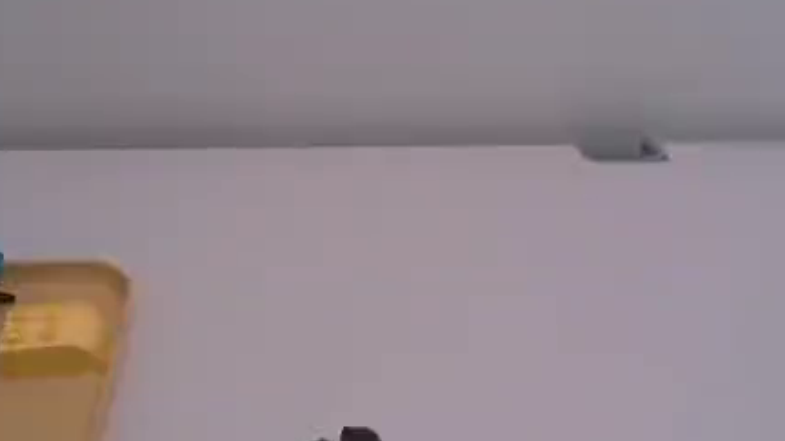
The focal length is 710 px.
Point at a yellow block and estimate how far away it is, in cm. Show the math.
Position in the image: (46, 336)
Opposite edges: (0, 340), (105, 337)
Apparent size = √((105 − 0)² + (340 − 337)²) = 105 px
Physical size ≈ 5.0 cm
Distance from the camera = focal length × physical size / apparent size = 710 × 5.0 / 105 = 33.8 cm
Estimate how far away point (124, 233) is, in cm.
46.6
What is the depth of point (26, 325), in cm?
36.1
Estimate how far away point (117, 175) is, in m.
0.53
